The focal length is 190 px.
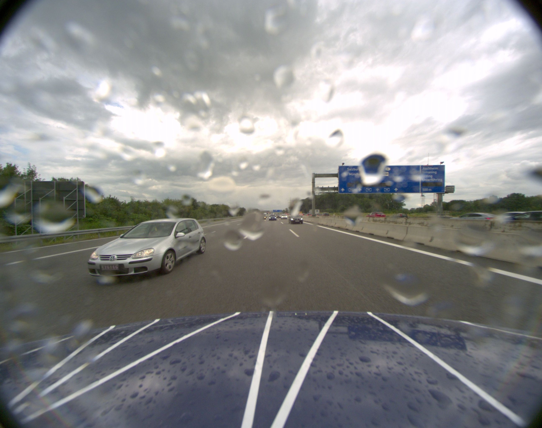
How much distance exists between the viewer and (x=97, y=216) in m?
28.3

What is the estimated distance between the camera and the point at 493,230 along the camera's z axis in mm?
9423

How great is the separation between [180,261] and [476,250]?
9.33 m

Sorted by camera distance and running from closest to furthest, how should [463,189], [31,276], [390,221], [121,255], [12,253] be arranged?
[121,255], [31,276], [12,253], [390,221], [463,189]

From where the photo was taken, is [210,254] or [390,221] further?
[390,221]

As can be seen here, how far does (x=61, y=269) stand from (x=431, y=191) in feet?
168

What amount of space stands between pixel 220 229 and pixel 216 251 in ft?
43.4

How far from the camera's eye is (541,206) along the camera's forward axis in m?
46.7

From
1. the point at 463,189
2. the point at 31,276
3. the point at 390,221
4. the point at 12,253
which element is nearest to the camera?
the point at 31,276

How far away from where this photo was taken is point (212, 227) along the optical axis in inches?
1023

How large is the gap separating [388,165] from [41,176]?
5614 cm

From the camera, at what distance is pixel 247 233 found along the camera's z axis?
16913 mm

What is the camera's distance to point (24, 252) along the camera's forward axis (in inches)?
399

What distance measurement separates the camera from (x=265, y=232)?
16.7 metres

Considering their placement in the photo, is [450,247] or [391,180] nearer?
[450,247]

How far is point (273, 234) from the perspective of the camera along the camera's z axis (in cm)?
1530

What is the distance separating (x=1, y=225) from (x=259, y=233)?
25552mm

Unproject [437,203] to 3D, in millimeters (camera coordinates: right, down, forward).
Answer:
(36300, -2885, 41768)

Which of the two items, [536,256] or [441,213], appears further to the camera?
[441,213]

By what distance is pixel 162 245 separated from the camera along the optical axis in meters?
5.29

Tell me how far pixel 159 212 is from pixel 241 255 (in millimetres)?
45045

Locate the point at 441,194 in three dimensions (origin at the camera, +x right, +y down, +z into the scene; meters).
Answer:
(35.83, -4.58, 40.24)

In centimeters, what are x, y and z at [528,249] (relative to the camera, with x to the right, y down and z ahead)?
(663, 85, 491)
